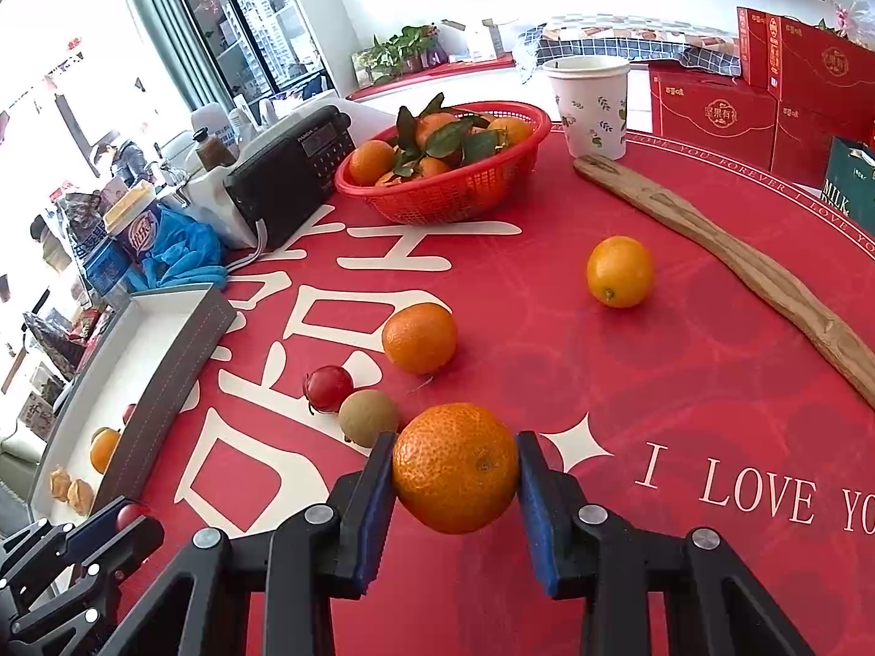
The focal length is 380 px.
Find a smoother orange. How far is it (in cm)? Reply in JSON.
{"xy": [454, 461], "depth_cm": 9.4}
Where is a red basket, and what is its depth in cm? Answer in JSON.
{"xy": [460, 193], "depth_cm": 22.6}
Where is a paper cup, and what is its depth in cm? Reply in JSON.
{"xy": [588, 85], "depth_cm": 21.9}
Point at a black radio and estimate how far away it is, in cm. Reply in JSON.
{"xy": [285, 179], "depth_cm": 30.9}
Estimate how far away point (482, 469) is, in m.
0.094
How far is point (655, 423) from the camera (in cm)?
13.6
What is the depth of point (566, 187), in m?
0.259
